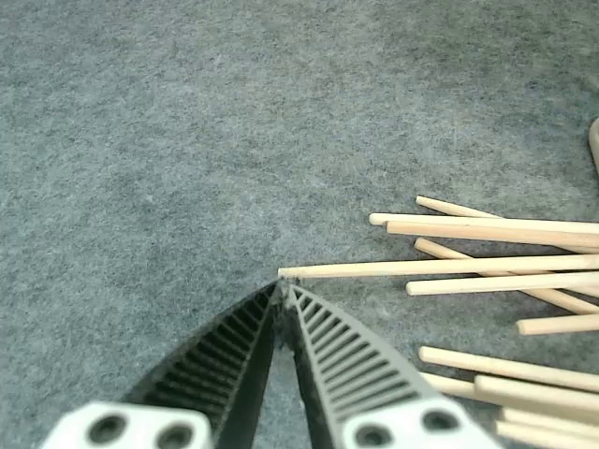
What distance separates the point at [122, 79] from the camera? 26.5 cm
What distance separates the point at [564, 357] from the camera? 15.6 cm
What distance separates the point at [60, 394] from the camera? 17.5 cm
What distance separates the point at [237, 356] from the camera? 9.9 cm
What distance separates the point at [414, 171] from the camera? 20.4 cm
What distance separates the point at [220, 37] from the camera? 27.2 cm
